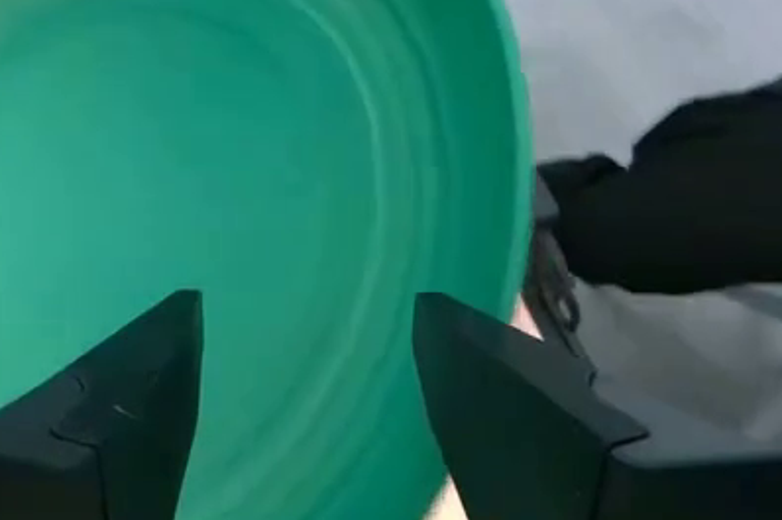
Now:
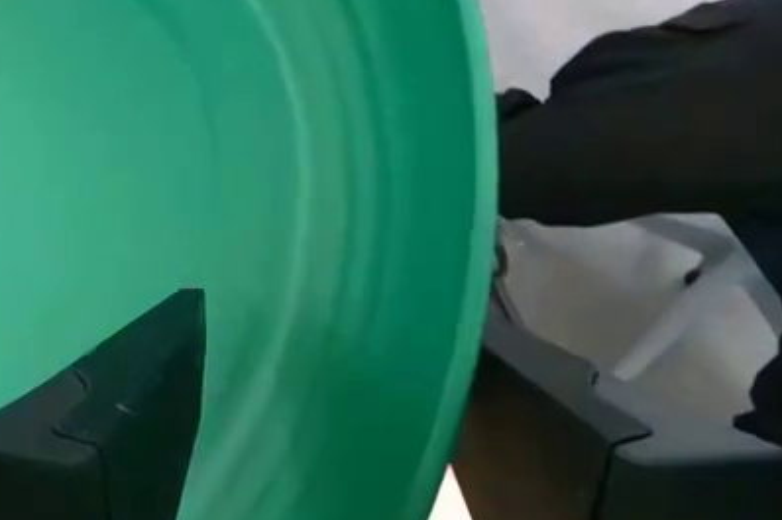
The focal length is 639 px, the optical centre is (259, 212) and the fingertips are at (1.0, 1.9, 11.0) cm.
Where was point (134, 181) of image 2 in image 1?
[226, 200]
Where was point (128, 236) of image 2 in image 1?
[220, 245]
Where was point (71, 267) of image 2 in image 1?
[172, 269]
